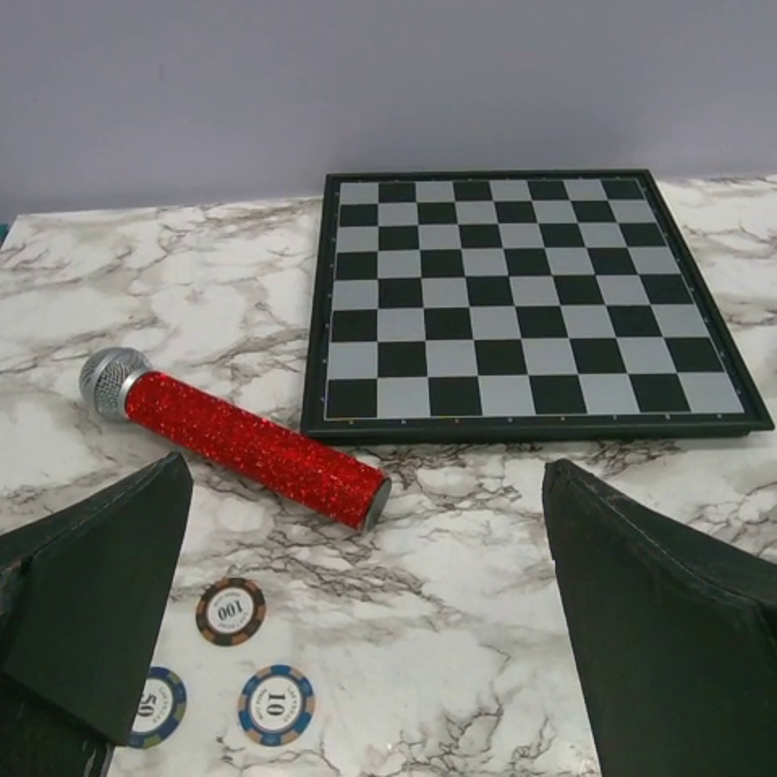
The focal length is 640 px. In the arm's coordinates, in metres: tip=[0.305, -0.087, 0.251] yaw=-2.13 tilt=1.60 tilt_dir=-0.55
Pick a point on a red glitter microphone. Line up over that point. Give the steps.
Red glitter microphone: at (316, 476)
Going straight down, the gripper lands at: (381, 736)
Gap right in the picture ≈ -0.040 m
Gap up in the picture ≈ 0.134 m
Picture right, in the arm's axes = (cos(yaw), sin(yaw)) = (cos(-2.13), sin(-2.13)) = (-0.531, -0.848)
Picture up, in the arm's axes = (-sin(yaw), cos(yaw)) = (0.848, -0.531)
Move = gap right * picture right + gap up * picture up = -0.040 * (-0.531, -0.848) + 0.134 * (0.848, -0.531) = (0.135, -0.037) m
Target = tip + move = (0.305, -0.087) + (0.135, -0.037) = (0.440, -0.124) m
Distance to move = sqrt(0.135^2 + (-0.037)^2) = 0.140 m
Lined up before moving (within 0.02 m)? 0.140 >= 0.02, so no
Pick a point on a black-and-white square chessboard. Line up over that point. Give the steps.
Black-and-white square chessboard: at (496, 306)
Going straight down, the gripper lands at: (381, 736)
Gap right in the picture ≈ 0.087 m
Gap up in the picture ≈ 0.297 m
Picture right, in the arm's axes = (cos(yaw), sin(yaw)) = (cos(-2.13), sin(-2.13)) = (-0.531, -0.848)
Picture up, in the arm's axes = (-sin(yaw), cos(yaw)) = (0.848, -0.531)
Move = gap right * picture right + gap up * picture up = 0.087 * (-0.531, -0.848) + 0.297 * (0.848, -0.531) = (0.206, -0.231) m
Target = tip + move = (0.305, -0.087) + (0.206, -0.231) = (0.511, -0.318) m
Distance to move = sqrt(0.206^2 + (-0.231)^2) = 0.310 m
Lined up before moving (within 0.02 m)? 0.310 >= 0.02, so no
